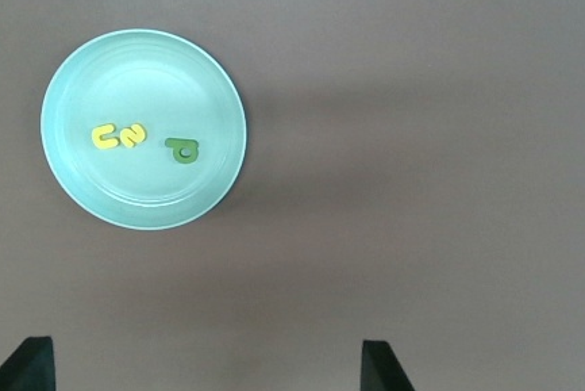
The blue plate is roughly 19.9 centimeters across.
